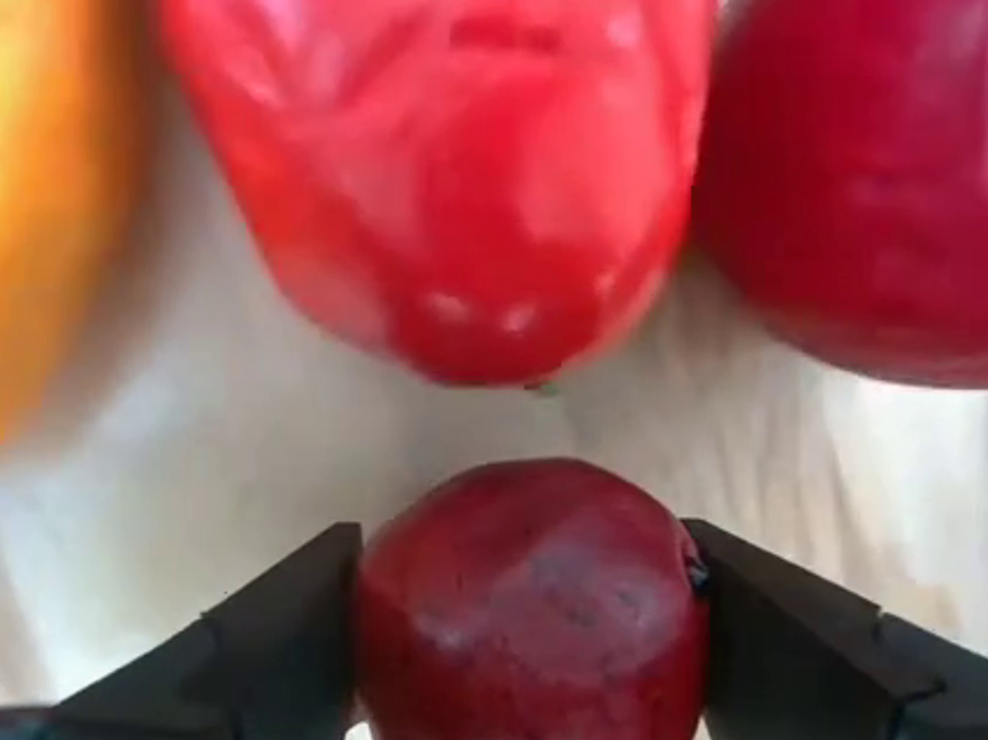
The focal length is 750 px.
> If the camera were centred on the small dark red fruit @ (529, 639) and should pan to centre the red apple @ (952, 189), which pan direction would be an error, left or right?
left
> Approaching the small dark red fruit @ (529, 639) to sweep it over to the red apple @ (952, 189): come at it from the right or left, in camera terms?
left
